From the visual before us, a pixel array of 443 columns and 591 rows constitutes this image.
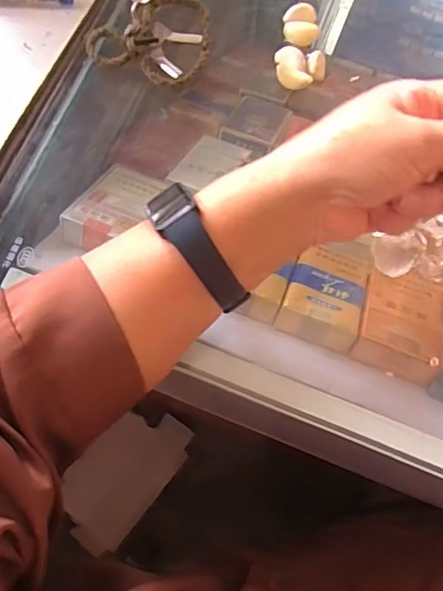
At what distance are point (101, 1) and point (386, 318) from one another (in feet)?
1.034

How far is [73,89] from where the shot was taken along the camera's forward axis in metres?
0.354

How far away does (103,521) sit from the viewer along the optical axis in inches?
40.90

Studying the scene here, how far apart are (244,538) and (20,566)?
0.929 metres

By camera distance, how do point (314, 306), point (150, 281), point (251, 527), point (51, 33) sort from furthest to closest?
point (251, 527) → point (51, 33) → point (314, 306) → point (150, 281)

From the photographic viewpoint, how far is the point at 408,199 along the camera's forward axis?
262 millimetres

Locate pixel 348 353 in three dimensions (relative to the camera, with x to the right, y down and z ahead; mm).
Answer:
(86, 40, 330)

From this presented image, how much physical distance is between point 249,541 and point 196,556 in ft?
0.403

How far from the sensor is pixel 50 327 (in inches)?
9.05

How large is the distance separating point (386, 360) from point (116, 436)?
894 millimetres

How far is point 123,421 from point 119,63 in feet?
2.928

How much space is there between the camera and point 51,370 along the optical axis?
22.9cm

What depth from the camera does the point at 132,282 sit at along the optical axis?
23.5 cm

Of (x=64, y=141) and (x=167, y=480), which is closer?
(x=64, y=141)

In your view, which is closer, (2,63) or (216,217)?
(216,217)

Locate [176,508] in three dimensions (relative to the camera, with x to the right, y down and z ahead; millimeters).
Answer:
(-103, 487, 1053)

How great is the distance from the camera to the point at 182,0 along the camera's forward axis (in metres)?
0.373

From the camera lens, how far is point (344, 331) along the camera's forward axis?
1.065ft

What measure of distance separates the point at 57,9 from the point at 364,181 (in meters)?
0.288

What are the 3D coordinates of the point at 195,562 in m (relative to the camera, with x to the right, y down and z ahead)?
(-0.058, 0.591, 1.013)

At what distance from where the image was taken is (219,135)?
1.625 ft

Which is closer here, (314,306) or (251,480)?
(314,306)

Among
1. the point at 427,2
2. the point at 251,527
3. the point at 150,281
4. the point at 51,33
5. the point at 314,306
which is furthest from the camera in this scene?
the point at 251,527
